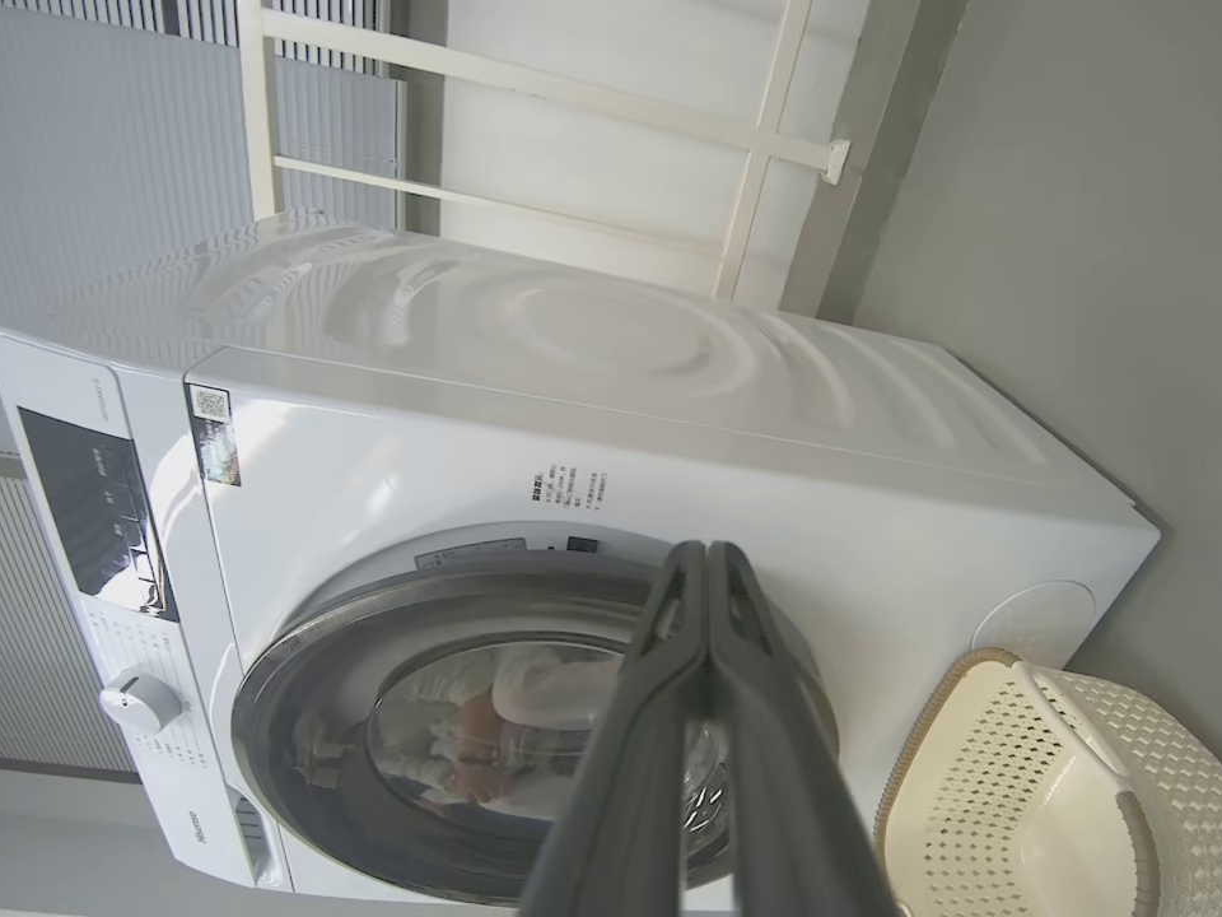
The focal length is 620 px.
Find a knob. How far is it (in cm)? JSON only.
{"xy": [139, 701], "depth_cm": 42.4}
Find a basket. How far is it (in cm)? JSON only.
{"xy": [1069, 790], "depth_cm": 51.4}
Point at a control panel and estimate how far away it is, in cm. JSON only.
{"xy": [89, 508], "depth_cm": 37.0}
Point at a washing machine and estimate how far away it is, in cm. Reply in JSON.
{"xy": [663, 422], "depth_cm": 41.4}
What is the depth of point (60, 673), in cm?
132.8
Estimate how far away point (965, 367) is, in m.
0.750
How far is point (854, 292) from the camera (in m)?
1.048
